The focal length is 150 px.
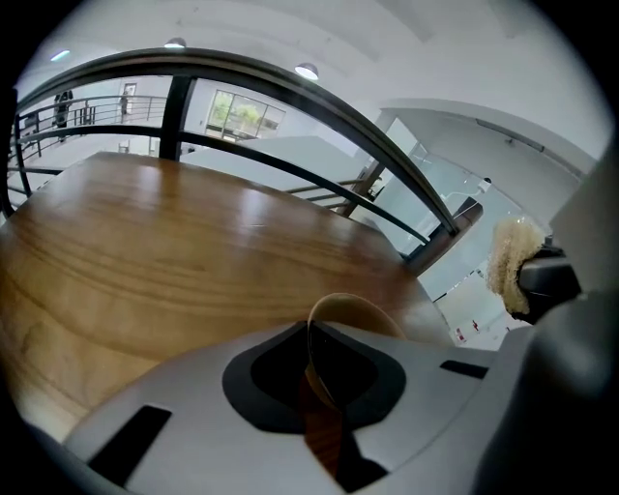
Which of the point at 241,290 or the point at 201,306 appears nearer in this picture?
the point at 201,306

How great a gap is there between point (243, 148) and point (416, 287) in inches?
25.56

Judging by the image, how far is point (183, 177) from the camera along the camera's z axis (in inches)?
9.09

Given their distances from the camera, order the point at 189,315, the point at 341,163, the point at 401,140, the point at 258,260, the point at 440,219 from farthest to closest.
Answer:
the point at 401,140, the point at 341,163, the point at 440,219, the point at 258,260, the point at 189,315

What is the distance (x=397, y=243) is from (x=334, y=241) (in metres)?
3.696

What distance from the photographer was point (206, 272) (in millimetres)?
140

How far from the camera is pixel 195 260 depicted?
142 millimetres

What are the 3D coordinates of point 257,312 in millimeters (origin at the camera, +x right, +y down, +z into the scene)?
(-53, 67, 139)

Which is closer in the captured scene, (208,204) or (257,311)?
(257,311)

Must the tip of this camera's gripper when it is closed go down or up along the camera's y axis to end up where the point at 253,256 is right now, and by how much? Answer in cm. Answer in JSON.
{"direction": "up", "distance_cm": 4.2}

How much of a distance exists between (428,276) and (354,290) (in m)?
3.330

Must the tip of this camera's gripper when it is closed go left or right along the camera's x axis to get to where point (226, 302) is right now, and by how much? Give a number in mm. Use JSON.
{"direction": "left", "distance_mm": 91}

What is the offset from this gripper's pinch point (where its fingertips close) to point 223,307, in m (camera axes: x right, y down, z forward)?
(-0.091, 0.006, 0.016)

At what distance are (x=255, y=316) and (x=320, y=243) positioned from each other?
18.6 cm

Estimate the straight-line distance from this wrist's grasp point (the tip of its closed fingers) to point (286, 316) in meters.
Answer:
0.056

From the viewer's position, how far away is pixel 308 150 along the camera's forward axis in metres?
1.626

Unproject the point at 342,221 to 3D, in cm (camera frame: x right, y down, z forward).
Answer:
(10.2, -7.9, 42.6)

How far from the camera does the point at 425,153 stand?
2671mm

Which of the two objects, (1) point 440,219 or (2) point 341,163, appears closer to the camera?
(1) point 440,219

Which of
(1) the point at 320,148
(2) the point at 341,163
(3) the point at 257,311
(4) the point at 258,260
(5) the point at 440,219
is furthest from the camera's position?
(2) the point at 341,163

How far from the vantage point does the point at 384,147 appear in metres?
0.387

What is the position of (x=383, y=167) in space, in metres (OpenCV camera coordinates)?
(1.054, -1.139, 1.771)

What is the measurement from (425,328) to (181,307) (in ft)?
1.407

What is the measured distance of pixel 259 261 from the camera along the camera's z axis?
18.6 centimetres

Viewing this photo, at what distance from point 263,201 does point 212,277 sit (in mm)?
204

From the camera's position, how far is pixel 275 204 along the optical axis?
308 millimetres

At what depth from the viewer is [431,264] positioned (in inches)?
41.39
